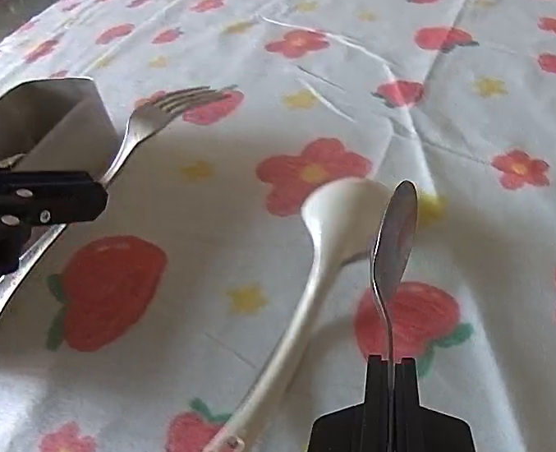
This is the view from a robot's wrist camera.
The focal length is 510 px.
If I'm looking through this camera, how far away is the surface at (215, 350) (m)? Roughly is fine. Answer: ~0.23 m
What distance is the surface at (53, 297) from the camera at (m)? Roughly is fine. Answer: ~0.28 m
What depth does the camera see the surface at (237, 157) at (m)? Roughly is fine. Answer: ~0.33 m
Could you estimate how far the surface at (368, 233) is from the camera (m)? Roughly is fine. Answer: ~0.24 m
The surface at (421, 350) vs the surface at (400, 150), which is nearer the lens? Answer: the surface at (421, 350)
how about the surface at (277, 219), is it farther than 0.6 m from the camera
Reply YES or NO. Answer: NO
